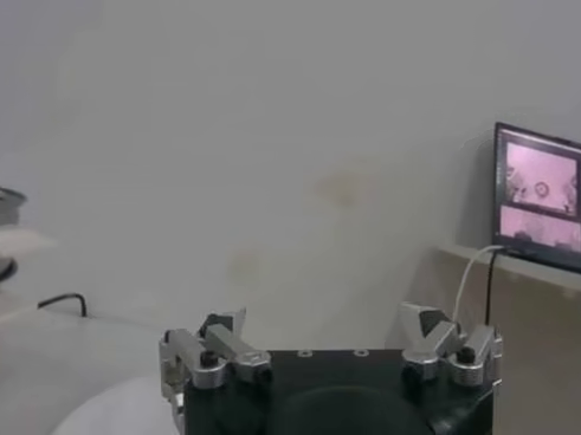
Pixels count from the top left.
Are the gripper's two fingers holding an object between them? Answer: No, they are empty.
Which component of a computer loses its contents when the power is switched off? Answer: The RAM.
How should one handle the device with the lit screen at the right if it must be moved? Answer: Check the attached cables first, and lift it carefully without pressing on the screen.
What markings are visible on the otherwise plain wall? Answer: Faint yellowish-brown stains.
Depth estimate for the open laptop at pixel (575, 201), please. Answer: It's roughly 0.729 metres from the lens.
